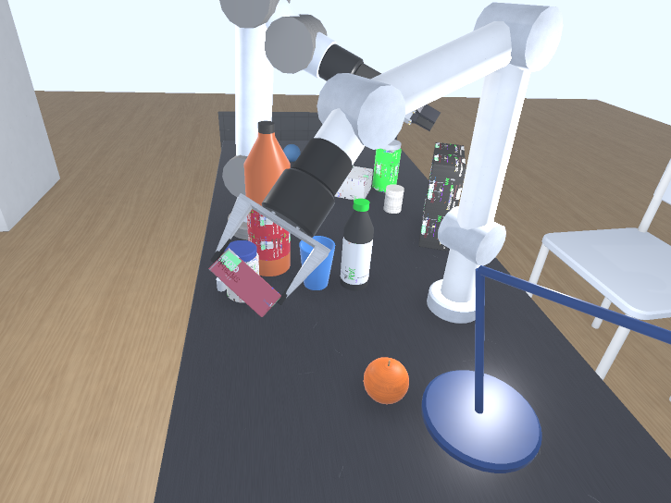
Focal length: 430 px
(1) What's the range from the camera to the bottle at column 356, row 248?
Solution: About 32.6 in.
(2) What distance separates the jar at column 386, row 165 from the camera?
Solution: About 49.4 in.
(3) is the point at column 346, row 189 behind the point at column 472, row 254 depth-wise
Reply YES or NO.
Solution: YES.
(4) Work out how far the bottle at column 356, row 248 is from the cylinder at column 393, row 199.
Solution: About 15.1 in.
(5) Looking at this photo, would you say the cylinder at column 393, row 199 is nearer to the camera than the point at column 201, row 239? Reply YES or NO.
Solution: YES.
(6) Would you say the point at column 499, row 466 or the point at column 176, row 362 is farther from the camera?
Solution: The point at column 176, row 362.
